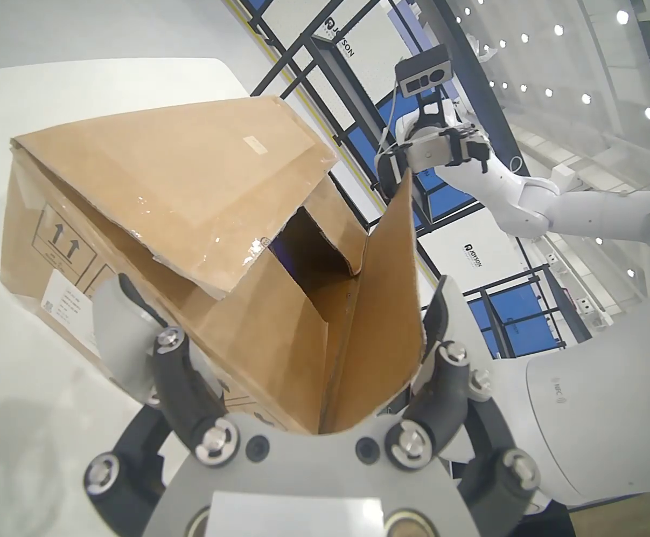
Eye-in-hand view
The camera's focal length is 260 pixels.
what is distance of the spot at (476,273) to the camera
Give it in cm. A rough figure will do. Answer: Its depth is about 340 centimeters.
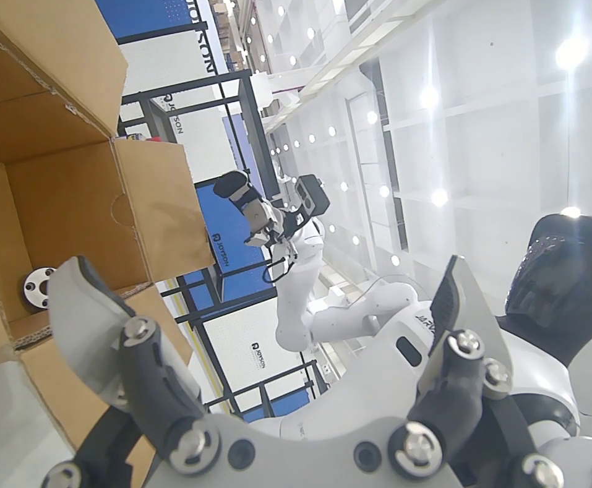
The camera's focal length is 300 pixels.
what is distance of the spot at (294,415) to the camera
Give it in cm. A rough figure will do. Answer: Its depth is about 54 centimeters.
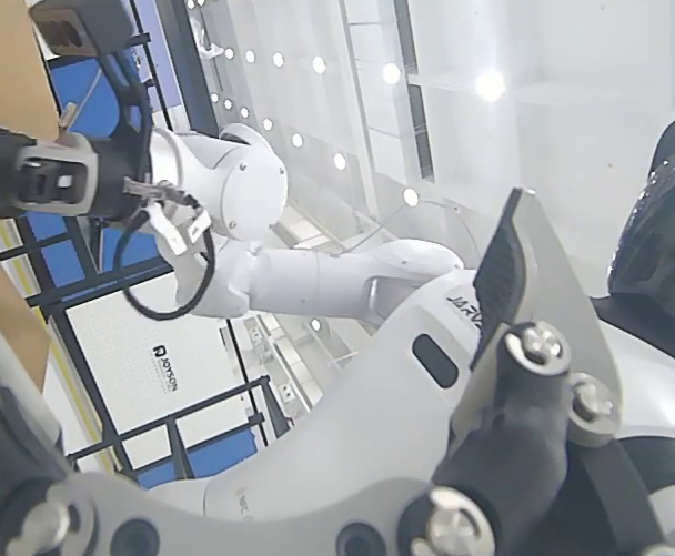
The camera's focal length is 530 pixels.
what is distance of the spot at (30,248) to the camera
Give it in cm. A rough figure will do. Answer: Its depth is about 133 centimeters.
